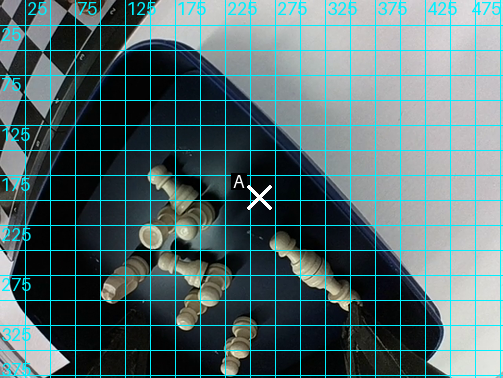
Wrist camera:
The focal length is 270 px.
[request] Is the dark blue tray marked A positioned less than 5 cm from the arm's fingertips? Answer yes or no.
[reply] No
